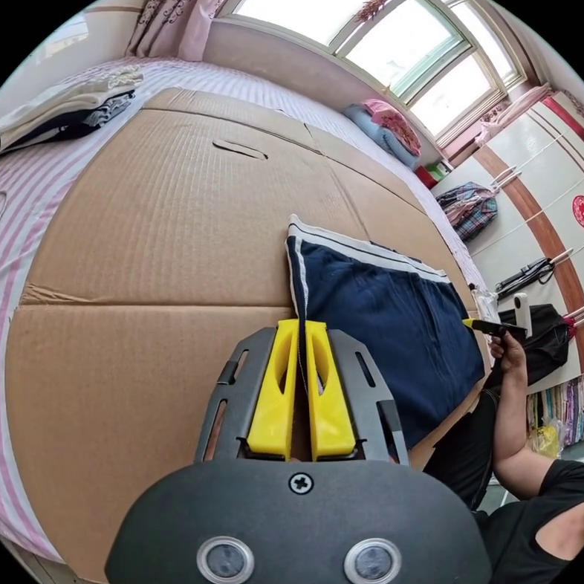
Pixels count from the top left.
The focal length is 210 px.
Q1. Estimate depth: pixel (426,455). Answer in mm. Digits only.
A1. 325

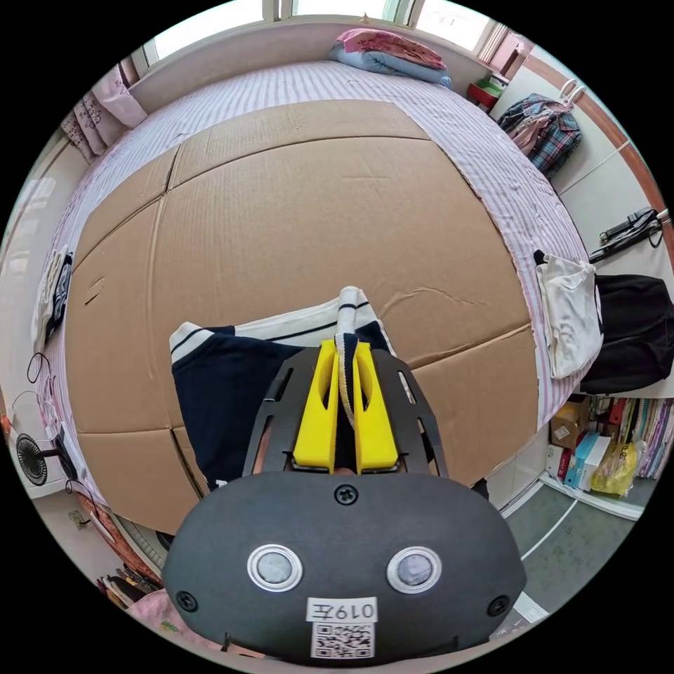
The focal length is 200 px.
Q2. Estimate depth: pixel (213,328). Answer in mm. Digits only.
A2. 283

